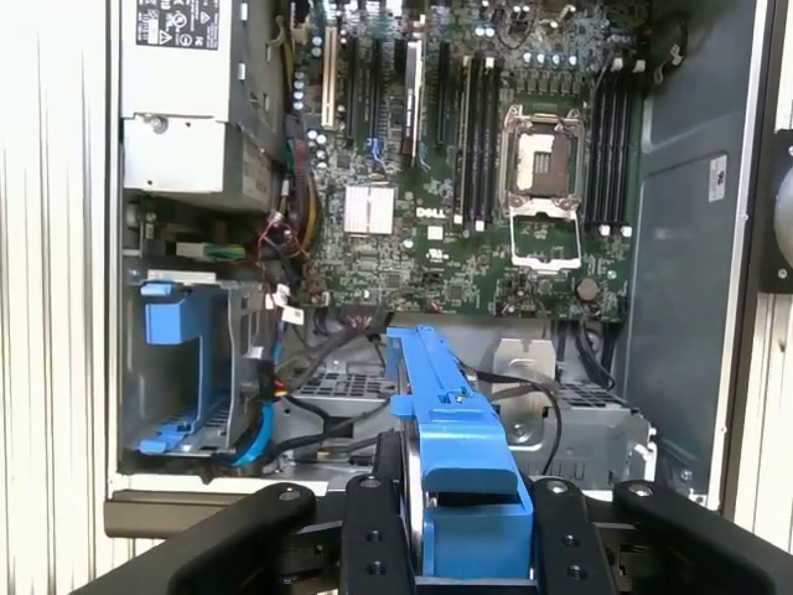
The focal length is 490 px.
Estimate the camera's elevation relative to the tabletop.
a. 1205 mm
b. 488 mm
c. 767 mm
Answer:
b.
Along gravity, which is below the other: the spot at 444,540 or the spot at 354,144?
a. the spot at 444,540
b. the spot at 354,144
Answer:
b.
